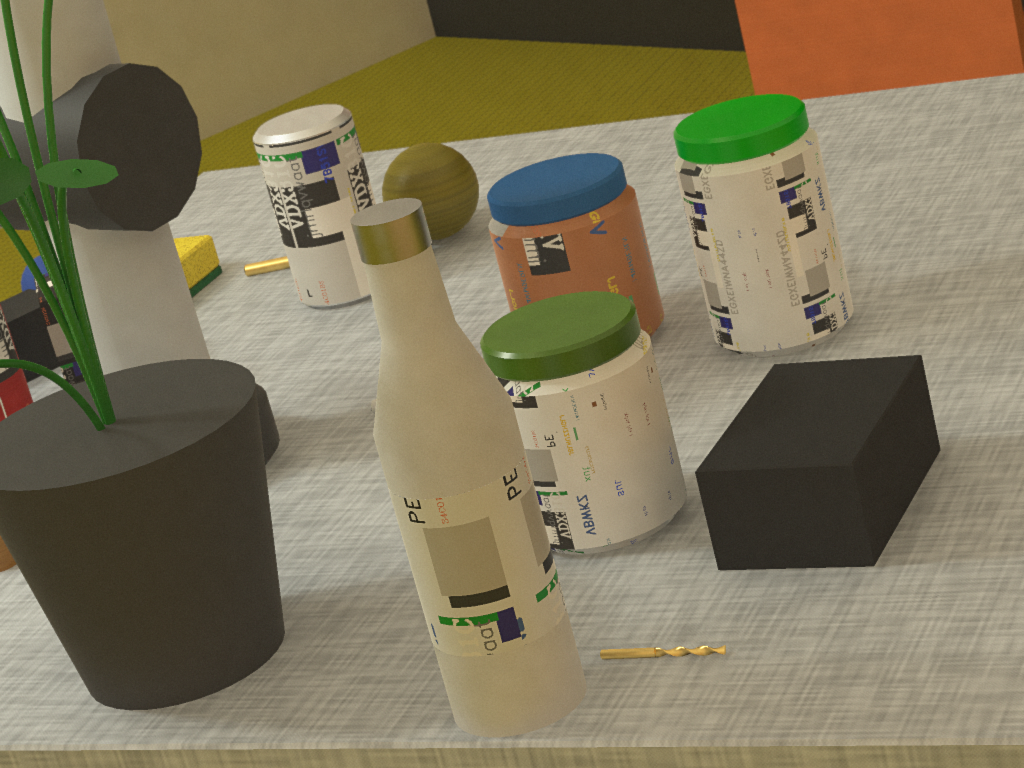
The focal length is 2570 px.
Do you think the jar at 762,225 or the ball at 435,186 is closer to the camera?

The jar

Compute the depth of the surface at 412,590 in camera coordinates.

1.26 m

Check whether the distance from the camera to the surface at 709,489 is below 0.6 m.

No

